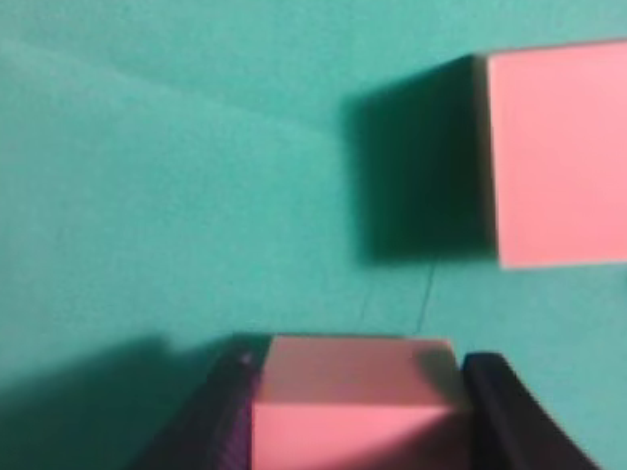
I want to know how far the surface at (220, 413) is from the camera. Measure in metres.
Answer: 0.097 m
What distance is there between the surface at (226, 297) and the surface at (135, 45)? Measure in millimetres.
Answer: 48 mm
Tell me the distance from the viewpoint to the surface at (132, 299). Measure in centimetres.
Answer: 15.0 cm
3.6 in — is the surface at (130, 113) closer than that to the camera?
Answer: Nope
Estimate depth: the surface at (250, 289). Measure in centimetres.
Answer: 14.7 cm
